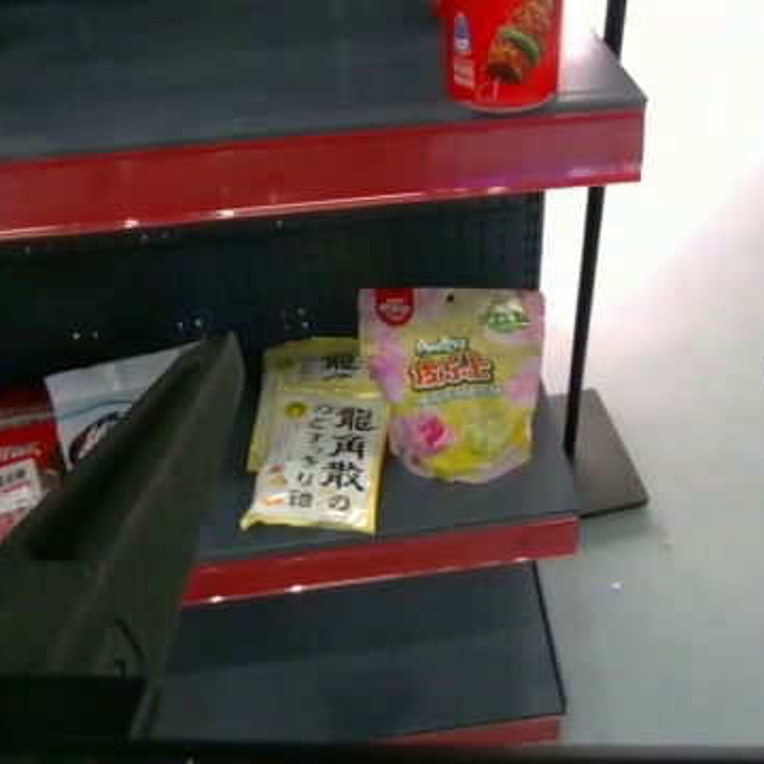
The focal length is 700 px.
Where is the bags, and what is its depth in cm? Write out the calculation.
Pixel: (455, 383)
Endpoints: (380, 385), (540, 385)
Span in the image = 540 - 380 = 160 px
Real span ~ 15.1 cm
Depth = focal length * real span / span in the image = 700 * 15.1 / 160 = 66.1 cm
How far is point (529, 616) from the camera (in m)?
1.065
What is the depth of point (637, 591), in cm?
118.7
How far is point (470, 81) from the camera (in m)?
0.373
